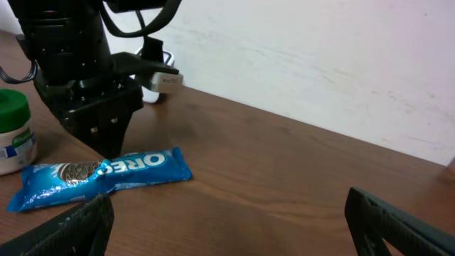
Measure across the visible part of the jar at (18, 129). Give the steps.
True span: about 9.2 cm
Endpoints: (18, 92), (18, 170)
Span in the image = 170 - 92 = 78 px
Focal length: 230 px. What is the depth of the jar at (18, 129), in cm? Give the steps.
Distance = focal length * true span / span in the image = 230 * 9.2 / 78 = 27.1 cm
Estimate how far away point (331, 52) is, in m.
0.527
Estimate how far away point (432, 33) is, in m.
0.479
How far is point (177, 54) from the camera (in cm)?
58.9
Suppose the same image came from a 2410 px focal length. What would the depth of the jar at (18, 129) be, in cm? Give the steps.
Distance = focal length * true span / span in the image = 2410 * 9.2 / 78 = 284.3 cm
